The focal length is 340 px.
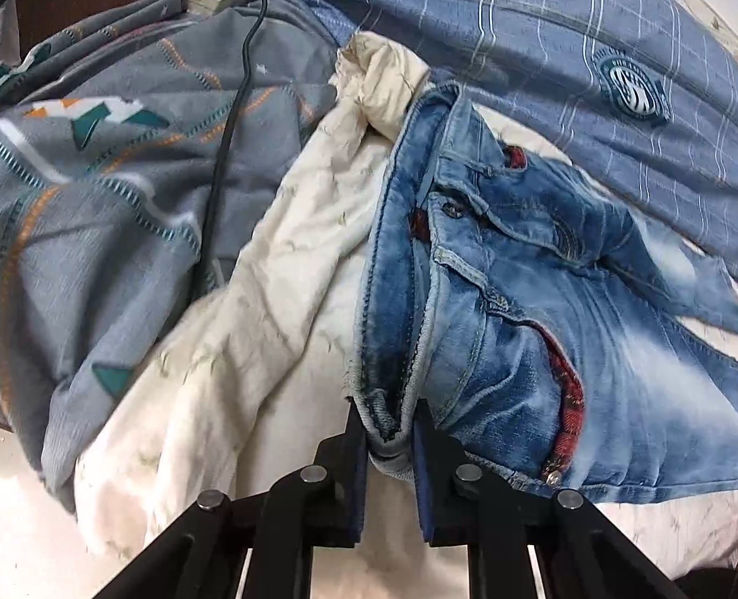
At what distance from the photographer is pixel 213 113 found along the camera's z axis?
0.193 metres

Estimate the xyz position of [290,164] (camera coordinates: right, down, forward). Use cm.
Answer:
(-6.1, -10.5, 23.9)

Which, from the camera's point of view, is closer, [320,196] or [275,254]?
[275,254]

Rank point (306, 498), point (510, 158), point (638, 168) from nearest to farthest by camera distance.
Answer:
point (306, 498) < point (510, 158) < point (638, 168)

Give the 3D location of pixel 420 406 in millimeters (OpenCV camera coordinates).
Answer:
(17, 36, 107)

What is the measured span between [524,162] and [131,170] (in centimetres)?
26.9

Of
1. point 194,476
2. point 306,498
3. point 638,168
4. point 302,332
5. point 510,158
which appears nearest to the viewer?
point 306,498

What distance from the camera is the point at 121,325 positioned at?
126 mm

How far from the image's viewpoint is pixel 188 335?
143 millimetres

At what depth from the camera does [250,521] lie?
60 millimetres

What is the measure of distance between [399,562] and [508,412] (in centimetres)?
9.4

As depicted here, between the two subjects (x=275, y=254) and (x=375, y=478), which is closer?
(x=375, y=478)

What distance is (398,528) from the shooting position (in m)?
0.139

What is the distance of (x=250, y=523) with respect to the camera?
0.060 m

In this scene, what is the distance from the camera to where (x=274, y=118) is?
0.228 m

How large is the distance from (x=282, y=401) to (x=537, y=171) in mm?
246

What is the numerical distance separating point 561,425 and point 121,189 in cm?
24.7

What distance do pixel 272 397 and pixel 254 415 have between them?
1.8 cm

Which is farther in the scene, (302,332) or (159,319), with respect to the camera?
(302,332)

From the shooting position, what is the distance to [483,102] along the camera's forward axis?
14.59 inches

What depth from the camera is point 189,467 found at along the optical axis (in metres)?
0.107

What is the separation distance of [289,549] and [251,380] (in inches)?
4.49

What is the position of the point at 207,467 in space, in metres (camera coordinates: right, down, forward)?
(-0.069, 0.069, 0.116)
